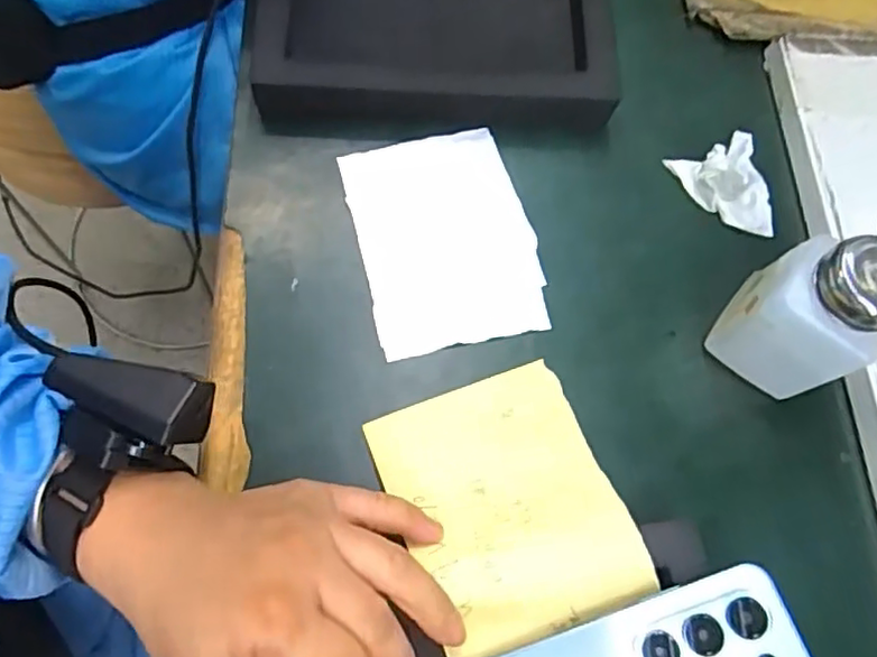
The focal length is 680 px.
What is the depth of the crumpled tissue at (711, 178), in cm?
40.9
